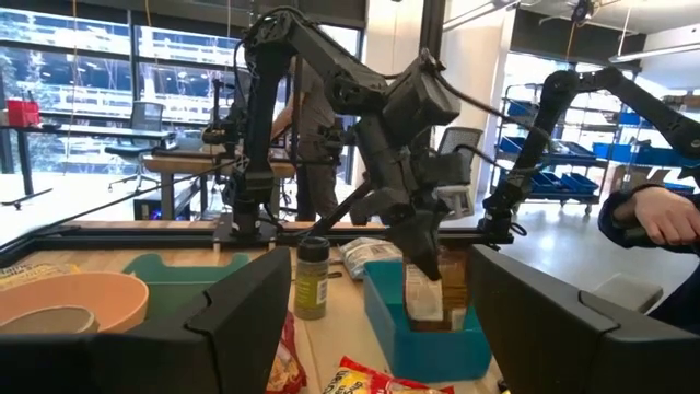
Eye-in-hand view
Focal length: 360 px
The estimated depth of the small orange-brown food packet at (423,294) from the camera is 0.41 meters.
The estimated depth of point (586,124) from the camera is 4.81 meters.
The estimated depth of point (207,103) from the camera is 3.89 meters.
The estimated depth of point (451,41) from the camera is 3.97 meters.
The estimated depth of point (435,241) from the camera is 0.41 meters.
